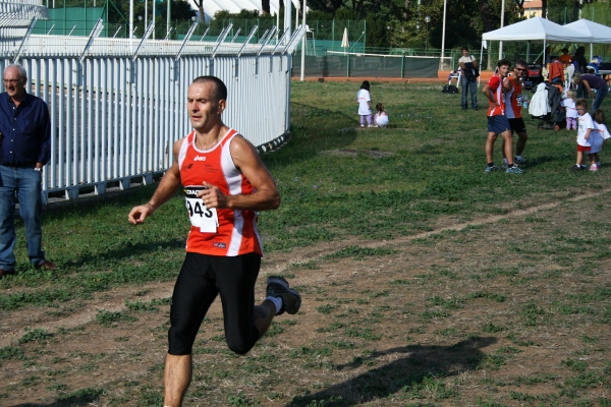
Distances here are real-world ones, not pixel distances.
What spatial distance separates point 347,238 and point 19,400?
5465 millimetres

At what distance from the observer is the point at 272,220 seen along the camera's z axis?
11000 millimetres

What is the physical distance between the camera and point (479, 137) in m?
20.4

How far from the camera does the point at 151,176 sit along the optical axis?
1308 cm

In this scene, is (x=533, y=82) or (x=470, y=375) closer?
(x=470, y=375)

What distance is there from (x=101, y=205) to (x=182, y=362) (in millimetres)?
7253

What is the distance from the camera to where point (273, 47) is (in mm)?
19047

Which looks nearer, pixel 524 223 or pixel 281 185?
pixel 524 223

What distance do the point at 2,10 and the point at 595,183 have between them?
410 inches

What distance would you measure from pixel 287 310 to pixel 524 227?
573 cm

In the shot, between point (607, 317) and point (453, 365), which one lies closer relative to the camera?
point (453, 365)

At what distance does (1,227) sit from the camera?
8.06 m

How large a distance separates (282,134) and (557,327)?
1360cm

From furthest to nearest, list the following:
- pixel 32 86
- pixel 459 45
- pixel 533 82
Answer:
pixel 459 45, pixel 533 82, pixel 32 86

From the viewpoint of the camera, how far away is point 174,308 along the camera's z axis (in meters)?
4.77

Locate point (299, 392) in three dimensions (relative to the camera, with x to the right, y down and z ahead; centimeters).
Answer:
(-4, 119, 537)

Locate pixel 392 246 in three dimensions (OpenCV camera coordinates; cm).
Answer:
(99, 49, 965)

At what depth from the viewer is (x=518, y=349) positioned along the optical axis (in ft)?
20.2

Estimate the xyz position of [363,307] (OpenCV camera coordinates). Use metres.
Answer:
(0.49, 0.89, 7.24)

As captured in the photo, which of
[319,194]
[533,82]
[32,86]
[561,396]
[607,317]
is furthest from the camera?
[533,82]

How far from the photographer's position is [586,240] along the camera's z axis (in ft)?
32.5

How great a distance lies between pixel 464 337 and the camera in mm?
6465

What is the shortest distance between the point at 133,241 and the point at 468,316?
4191mm
